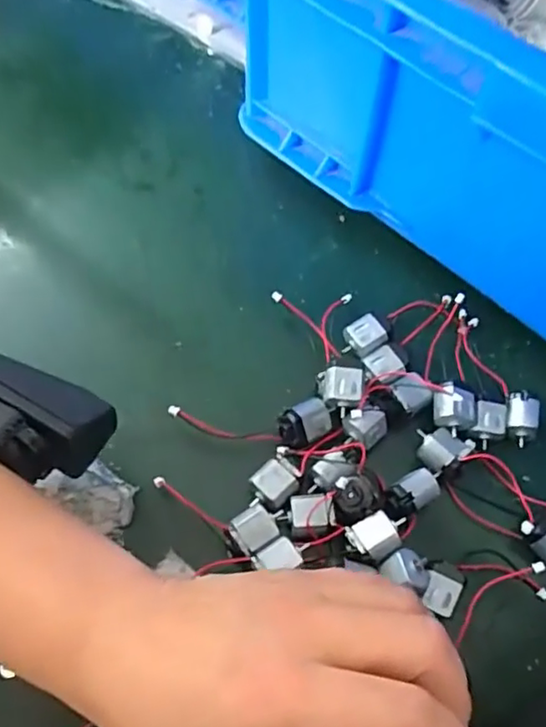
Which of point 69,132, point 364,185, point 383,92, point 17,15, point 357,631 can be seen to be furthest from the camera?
point 17,15

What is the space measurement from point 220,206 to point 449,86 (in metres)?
0.158

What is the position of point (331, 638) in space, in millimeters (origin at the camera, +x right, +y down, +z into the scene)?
(17, 81, 174)

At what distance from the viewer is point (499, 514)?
293mm

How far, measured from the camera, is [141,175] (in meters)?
0.396

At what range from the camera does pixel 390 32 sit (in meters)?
0.277

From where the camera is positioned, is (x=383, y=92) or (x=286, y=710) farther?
(x=383, y=92)

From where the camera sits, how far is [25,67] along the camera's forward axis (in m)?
0.457

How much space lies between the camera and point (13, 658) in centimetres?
19.4

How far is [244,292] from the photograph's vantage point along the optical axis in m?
0.351

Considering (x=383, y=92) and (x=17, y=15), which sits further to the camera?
(x=17, y=15)

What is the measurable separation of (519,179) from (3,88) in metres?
0.349

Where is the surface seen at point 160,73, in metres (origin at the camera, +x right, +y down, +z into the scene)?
(-0.075, -0.194, 0.444)

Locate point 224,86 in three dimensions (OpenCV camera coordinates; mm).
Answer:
(-31, -182, 433)

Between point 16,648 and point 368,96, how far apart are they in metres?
0.284

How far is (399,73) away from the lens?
0.288m

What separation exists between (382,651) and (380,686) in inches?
0.50

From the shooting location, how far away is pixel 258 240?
0.373 metres

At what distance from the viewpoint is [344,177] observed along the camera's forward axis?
0.360 m

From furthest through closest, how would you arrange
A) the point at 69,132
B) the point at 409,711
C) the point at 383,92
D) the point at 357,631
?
the point at 69,132 → the point at 383,92 → the point at 357,631 → the point at 409,711

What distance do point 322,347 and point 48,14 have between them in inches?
13.11

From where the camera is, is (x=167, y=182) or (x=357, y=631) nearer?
(x=357, y=631)

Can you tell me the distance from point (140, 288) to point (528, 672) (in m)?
0.272
